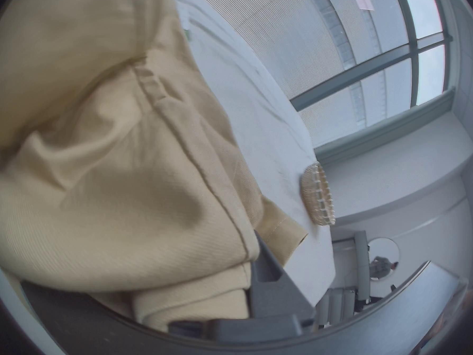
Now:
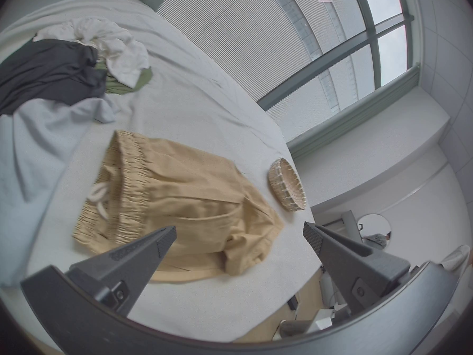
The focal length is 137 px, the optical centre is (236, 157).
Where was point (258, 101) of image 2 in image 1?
[290, 100]
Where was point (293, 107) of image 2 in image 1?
[326, 112]
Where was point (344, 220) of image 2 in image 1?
[355, 240]
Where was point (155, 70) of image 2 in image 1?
[194, 36]
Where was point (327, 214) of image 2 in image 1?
[340, 231]
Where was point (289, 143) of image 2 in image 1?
[314, 150]
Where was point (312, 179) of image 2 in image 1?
[333, 191]
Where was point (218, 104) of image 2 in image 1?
[257, 90]
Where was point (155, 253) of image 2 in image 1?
on the gripper
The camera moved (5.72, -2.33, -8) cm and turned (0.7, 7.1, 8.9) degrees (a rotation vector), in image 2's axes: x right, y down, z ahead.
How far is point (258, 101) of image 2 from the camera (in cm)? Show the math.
Match in image 1: (290, 100)
Lens distortion: too large to triangulate
Depth: about 146.7 cm
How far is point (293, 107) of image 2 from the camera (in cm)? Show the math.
Match in image 1: (326, 112)
Lens distortion: too large to triangulate
Depth: about 146.3 cm
